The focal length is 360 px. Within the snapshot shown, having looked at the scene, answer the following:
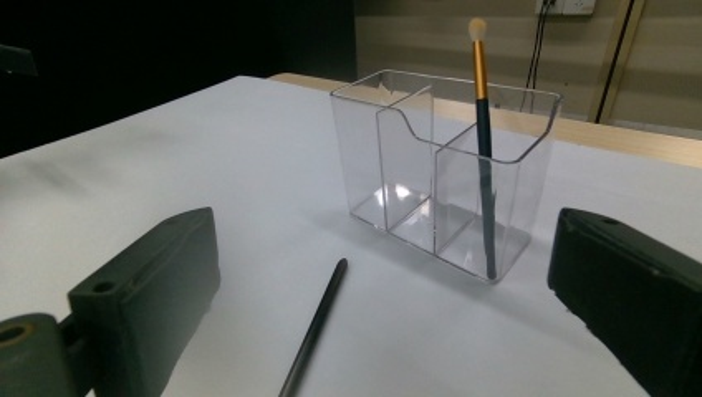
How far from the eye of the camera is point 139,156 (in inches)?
17.29

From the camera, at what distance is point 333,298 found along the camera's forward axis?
0.221m

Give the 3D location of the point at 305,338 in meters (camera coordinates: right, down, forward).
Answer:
(-0.025, 0.078, 0.199)

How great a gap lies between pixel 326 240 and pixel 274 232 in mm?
46

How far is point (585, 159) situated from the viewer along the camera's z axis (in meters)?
0.318

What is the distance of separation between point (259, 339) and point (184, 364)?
0.042 m

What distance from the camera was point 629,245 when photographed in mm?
69

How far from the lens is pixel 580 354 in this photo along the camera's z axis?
0.176 meters

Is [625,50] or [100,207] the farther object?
[625,50]

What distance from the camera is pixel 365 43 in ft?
5.779

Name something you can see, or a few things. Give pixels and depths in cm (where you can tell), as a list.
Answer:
- gold ferrule [479,73]: 21.4 cm
- clear plastic organizer [439,166]

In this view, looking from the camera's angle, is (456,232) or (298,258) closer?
(456,232)

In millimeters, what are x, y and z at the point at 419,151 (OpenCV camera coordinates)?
(39, -27, 205)

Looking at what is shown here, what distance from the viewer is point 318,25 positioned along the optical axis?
4.209 ft

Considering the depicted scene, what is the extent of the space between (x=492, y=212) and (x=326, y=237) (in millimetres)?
127

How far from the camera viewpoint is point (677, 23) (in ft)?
3.423

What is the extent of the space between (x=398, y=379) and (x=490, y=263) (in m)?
0.086

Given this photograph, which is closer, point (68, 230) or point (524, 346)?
point (524, 346)
